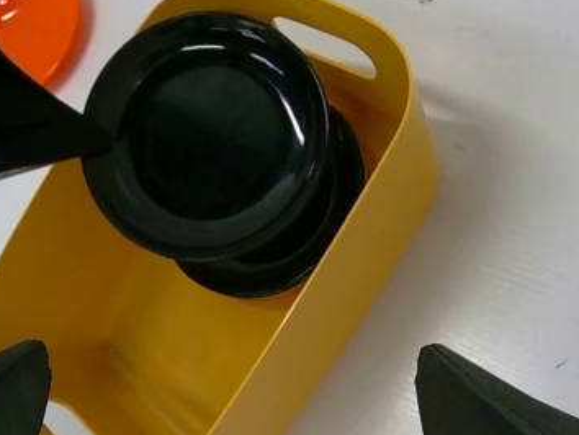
- Which one is less deep in the scene, pixel (77, 257) or pixel (452, 398)?
- Pixel (452, 398).
- How much farther off is pixel (107, 255) than pixel (236, 97), in inches? No need to be exact.
- By about 4 inches.
- Please tell me the depth of pixel (275, 260) as seen from the camera. Report lengths in inches. No need to be exact.
- It's about 16 inches away.
- What distance separates pixel (28, 138) from the camera, in inches? No need to be exact.
- Maybe 13 inches.
- What is the depth value of pixel (188, 128), in inches? No need to be exact.
- It's 15 inches away.
